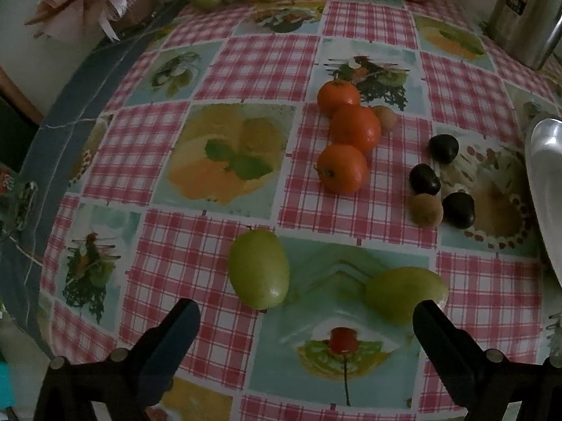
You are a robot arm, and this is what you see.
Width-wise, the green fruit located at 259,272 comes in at 0.038m.
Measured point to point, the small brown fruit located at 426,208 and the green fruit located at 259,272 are 0.122m apart.
